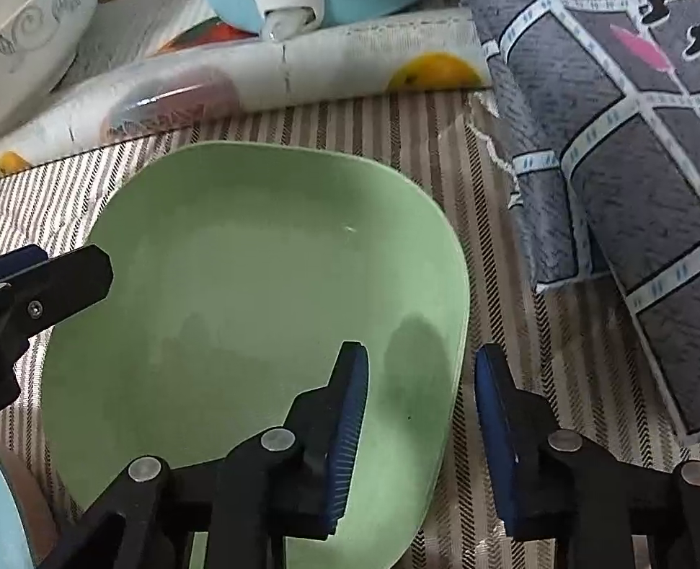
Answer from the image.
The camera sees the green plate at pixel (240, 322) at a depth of 6.2 in.
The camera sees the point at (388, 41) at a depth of 6.3 in.
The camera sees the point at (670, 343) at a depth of 3.5 in.
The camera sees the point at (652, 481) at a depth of 2.5 in.
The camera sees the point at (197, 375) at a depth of 6.1 in.
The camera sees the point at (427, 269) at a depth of 5.2 in.
